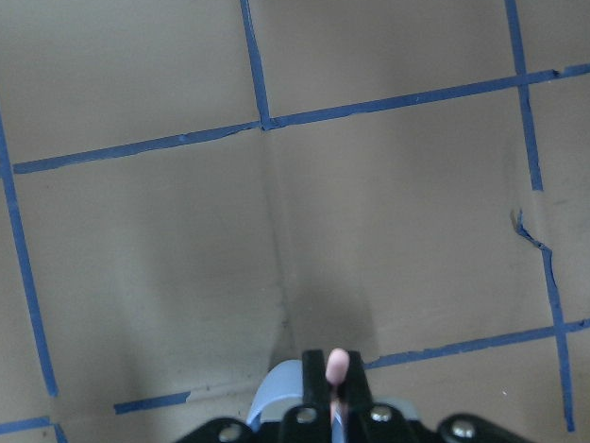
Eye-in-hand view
### Which sits further from the lens, the spot at pixel (283,426) or the spot at pixel (413,8)? Format: JSON
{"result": "spot at pixel (413,8)"}

### need distance the spot at pixel (193,260) to the spot at pixel (261,235)
In inches, please. Format: JSON
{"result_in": 2.7}

### I'm checking: the spot at pixel (193,260) further than 10 inches from the camera? Format: JSON
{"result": true}

